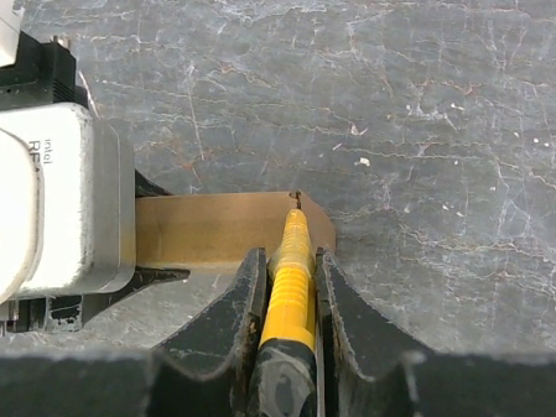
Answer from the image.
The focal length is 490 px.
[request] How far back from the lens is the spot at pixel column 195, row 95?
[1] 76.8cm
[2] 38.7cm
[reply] 2
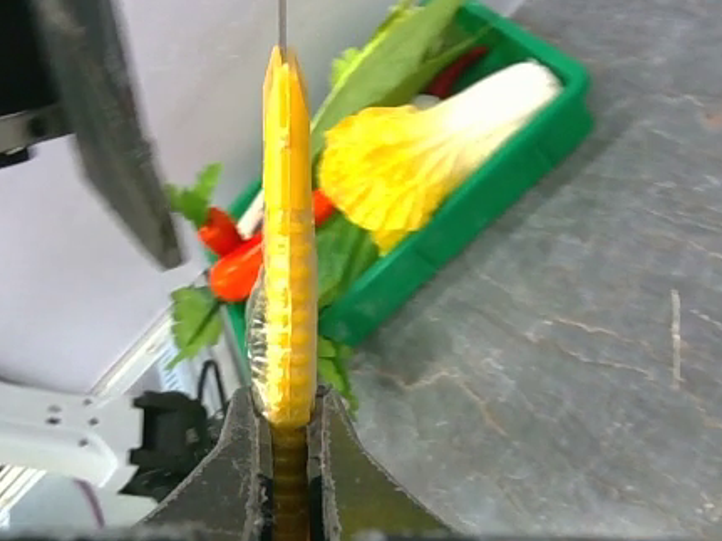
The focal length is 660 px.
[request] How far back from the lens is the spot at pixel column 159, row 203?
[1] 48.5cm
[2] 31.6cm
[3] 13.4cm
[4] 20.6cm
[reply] 3
